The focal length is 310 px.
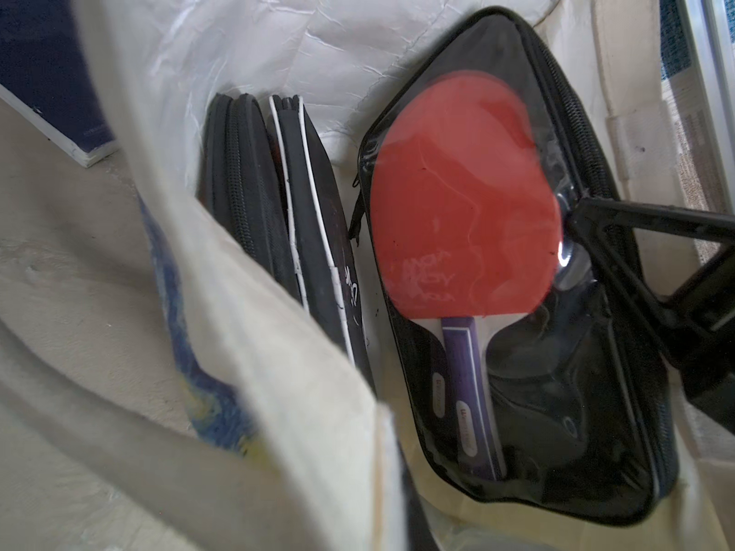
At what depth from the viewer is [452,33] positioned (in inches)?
7.69

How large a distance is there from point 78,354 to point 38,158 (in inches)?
5.05

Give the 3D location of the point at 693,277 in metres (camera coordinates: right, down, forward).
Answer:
(0.153, 0.001, 0.137)

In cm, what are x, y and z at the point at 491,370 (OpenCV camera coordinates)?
(8.0, 5.7, 19.5)

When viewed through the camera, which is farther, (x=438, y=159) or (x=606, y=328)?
(x=438, y=159)

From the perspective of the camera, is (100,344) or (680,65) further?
(680,65)

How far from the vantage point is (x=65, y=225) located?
21.2cm

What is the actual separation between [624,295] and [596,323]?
2.0cm

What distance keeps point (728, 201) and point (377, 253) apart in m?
0.690

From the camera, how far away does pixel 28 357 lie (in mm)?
185

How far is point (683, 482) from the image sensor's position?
0.153 meters

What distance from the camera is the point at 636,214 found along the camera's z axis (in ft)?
0.489

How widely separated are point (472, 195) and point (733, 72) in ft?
1.642

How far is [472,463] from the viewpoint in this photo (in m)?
0.208

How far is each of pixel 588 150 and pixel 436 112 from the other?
8.9 cm

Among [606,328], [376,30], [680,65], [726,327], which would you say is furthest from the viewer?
[680,65]

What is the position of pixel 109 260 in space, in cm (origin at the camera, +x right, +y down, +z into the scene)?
(-18.0, -1.0, 22.2)

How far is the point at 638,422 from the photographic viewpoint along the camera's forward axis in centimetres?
15.2

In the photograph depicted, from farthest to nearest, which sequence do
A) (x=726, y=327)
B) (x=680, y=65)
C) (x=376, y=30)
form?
(x=680, y=65) → (x=376, y=30) → (x=726, y=327)

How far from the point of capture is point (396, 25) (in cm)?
18.7

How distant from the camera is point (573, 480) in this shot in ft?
0.577

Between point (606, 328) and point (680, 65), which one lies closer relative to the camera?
point (606, 328)
